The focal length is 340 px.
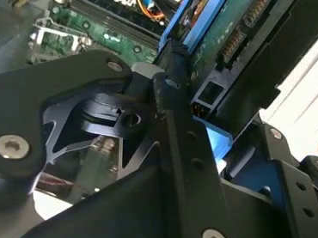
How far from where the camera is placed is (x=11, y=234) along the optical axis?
68mm

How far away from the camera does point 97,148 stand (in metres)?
0.540

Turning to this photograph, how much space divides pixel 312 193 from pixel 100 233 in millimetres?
61

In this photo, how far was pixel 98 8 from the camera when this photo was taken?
17.13 inches

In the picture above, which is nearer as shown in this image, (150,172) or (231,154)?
(150,172)

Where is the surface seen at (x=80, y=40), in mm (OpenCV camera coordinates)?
(-107, -107, 466)

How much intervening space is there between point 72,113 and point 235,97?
0.184 ft

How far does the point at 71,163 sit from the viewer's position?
455mm

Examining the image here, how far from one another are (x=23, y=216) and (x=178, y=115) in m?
0.048

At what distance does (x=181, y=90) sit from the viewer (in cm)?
12.1

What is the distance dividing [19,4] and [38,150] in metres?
0.426

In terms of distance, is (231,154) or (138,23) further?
(138,23)

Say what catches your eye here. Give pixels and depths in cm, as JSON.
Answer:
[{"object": "disk", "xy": [253, 2], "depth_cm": 10.7}]

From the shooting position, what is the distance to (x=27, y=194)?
0.072 m

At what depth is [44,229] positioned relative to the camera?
64 millimetres

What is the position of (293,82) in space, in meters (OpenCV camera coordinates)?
(0.200, -0.055, 0.490)

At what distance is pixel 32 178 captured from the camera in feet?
0.232
